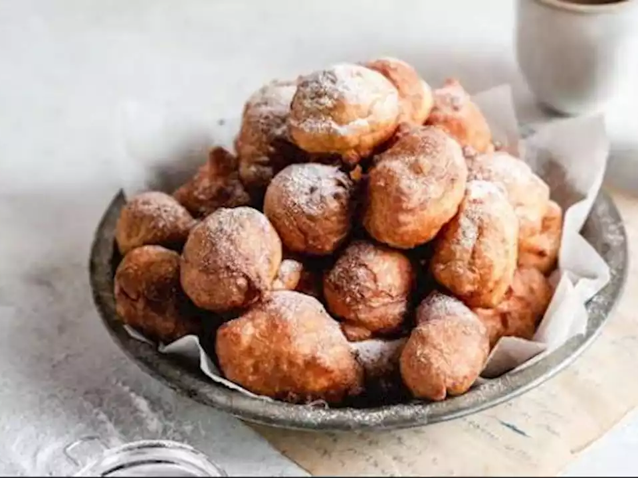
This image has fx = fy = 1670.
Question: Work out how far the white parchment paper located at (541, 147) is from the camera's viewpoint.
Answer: 92.4 cm

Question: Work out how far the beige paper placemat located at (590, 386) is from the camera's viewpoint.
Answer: 81.9 cm

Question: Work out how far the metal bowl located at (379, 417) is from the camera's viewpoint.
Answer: 74.9 cm

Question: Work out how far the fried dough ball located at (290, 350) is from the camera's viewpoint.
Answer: 76.1 cm

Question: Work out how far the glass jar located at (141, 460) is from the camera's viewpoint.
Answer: 72.8 cm

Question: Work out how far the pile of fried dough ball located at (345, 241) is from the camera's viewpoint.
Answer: 80.8 cm

